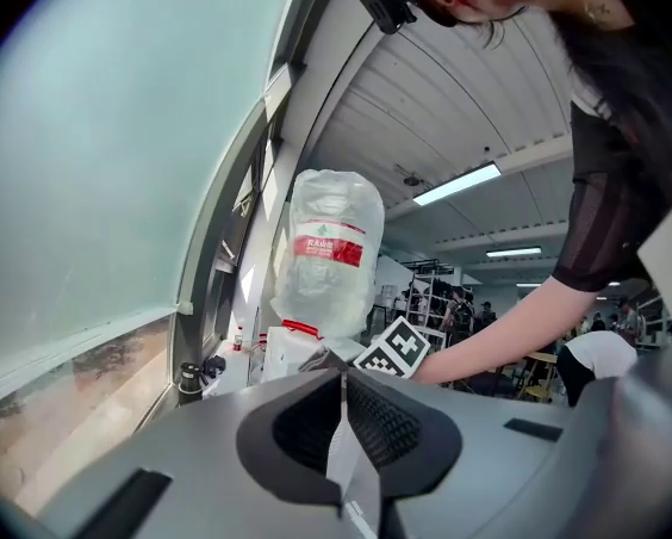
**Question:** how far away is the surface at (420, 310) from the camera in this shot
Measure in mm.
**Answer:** That's 3683 millimetres.

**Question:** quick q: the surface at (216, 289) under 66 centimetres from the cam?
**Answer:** nope

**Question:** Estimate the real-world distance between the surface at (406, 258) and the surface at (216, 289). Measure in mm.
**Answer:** That's roughly 4350 millimetres.

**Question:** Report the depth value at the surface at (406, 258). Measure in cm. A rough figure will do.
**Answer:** That's 460 centimetres.

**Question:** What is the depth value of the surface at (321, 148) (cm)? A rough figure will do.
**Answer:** That's 223 centimetres.

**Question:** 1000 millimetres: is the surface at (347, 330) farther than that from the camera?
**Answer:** nope

